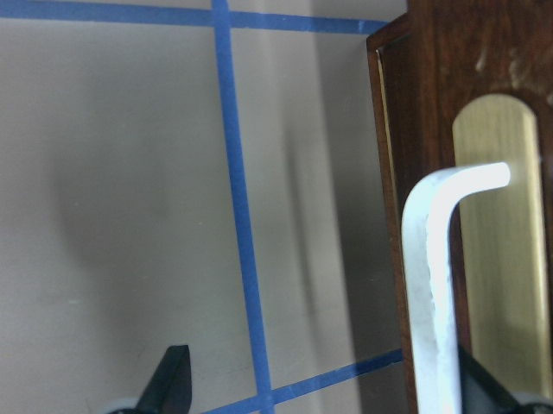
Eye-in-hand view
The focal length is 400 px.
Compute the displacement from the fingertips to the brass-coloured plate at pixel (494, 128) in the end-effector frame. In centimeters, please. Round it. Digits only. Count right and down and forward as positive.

[6, -9, -1]

